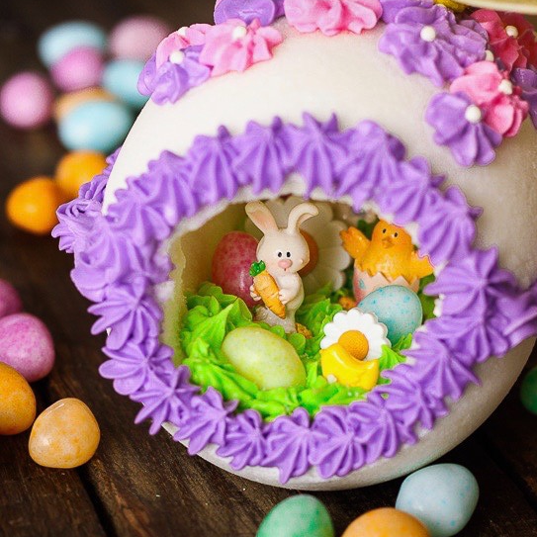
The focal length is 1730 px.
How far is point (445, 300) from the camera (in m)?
0.31
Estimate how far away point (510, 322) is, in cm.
30.9
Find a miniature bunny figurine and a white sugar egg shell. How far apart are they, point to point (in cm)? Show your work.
Miniature bunny figurine: pixel (281, 261), depth ≈ 34.3 cm
White sugar egg shell: pixel (400, 114), depth ≈ 30.5 cm
Difference in the image plane ≈ 3.3 cm
Depth difference = 34.3 − 30.5 = 3.8 cm
Distance = √(difference in the image plane² + depth difference²) = √(3.3² + 3.8²) = 5.0 cm
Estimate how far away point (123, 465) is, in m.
0.34
